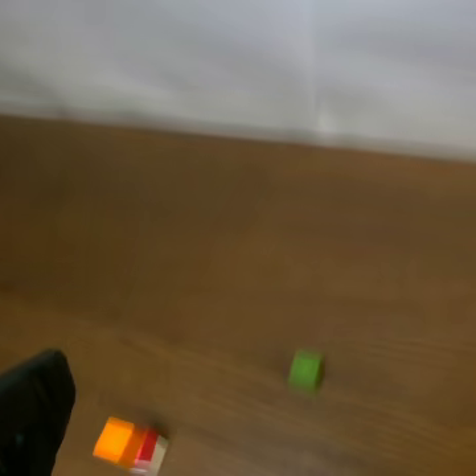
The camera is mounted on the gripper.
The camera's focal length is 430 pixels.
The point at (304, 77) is 9.0 cm above the work surface.
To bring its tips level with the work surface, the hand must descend 33.9 cm.
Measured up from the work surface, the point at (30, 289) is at 0.0 cm.
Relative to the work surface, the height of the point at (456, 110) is 5.5 cm.
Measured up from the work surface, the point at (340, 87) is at 7.7 cm.
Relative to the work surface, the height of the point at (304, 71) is 10.0 cm.
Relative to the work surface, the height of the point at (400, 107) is 5.3 cm.
